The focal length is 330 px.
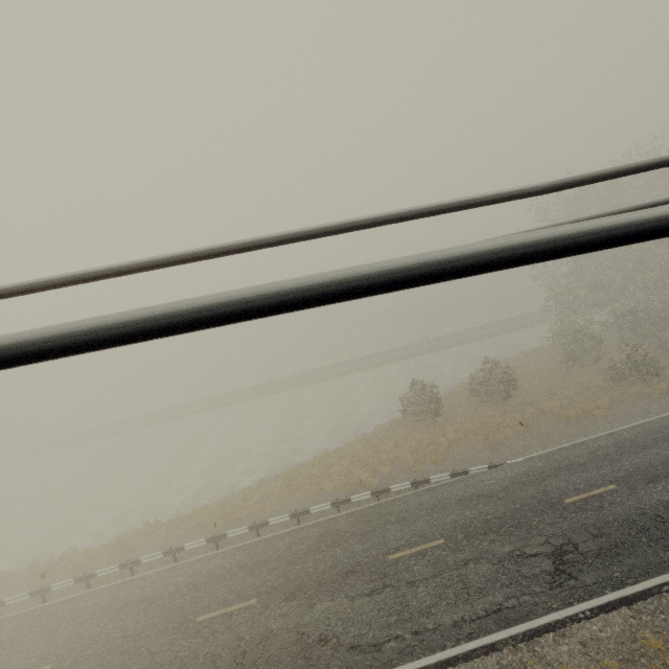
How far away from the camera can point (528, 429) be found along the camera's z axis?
65.4ft

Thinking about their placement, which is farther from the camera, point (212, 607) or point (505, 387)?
point (505, 387)

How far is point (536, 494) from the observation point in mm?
14156

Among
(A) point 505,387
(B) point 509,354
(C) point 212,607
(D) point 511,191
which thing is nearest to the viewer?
(D) point 511,191

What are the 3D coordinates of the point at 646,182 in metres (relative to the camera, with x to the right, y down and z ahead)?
(22.24, -10.84, 23.84)

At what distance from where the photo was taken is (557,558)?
11148 millimetres

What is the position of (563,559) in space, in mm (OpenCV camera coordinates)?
(7588, 7450, 11062)

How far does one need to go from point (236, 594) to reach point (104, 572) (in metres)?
7.23

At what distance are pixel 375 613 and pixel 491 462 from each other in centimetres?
994

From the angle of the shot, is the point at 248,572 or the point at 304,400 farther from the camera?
the point at 304,400

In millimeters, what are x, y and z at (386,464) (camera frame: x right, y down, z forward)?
(3106, 7812, 20078)

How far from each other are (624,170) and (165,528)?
23.3 m

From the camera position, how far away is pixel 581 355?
27.3 metres

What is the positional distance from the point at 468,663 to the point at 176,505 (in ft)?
64.3

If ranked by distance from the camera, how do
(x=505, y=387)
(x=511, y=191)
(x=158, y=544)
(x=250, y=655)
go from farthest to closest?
1. (x=505, y=387)
2. (x=158, y=544)
3. (x=250, y=655)
4. (x=511, y=191)

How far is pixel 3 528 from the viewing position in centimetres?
2569

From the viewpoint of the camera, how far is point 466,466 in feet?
58.4

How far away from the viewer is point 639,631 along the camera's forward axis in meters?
8.83

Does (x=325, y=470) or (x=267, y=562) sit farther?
(x=325, y=470)

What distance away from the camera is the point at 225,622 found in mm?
11844

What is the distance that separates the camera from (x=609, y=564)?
10.5 m
